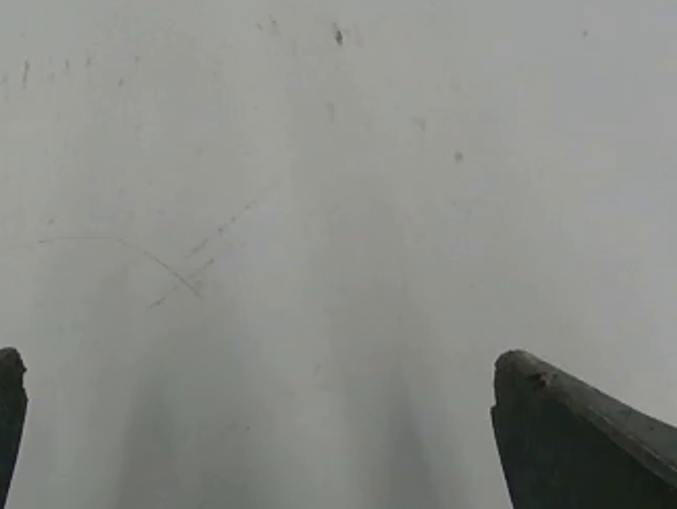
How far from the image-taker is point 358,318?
223mm

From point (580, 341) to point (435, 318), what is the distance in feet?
0.12

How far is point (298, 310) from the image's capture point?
0.22 metres

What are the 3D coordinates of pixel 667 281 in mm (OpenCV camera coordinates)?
(89, 8, 230)

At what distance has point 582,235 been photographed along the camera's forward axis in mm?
236

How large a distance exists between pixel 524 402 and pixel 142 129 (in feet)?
0.53

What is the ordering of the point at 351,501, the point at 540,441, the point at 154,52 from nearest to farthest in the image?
the point at 540,441, the point at 351,501, the point at 154,52

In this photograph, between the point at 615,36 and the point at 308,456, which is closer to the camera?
the point at 308,456

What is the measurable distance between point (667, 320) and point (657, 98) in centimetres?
7.6

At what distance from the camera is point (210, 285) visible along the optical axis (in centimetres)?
22.6

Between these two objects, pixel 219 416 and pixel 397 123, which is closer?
pixel 219 416

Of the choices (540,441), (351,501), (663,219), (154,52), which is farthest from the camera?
(154,52)

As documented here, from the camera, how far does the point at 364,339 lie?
220mm

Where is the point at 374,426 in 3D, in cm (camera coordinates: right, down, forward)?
(0.9, 4.4, 20.8)

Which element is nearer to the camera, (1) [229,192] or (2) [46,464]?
(2) [46,464]

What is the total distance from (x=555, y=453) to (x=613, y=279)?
12.0 centimetres

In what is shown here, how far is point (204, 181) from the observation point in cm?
24.3

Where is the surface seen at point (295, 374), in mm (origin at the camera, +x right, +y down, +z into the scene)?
(-12, 32, 214)

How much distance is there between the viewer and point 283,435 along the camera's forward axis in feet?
0.68

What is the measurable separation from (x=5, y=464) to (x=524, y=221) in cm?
15.8

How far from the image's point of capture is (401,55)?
26.8 cm

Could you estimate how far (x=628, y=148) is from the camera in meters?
0.25

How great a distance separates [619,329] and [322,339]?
3.10 inches
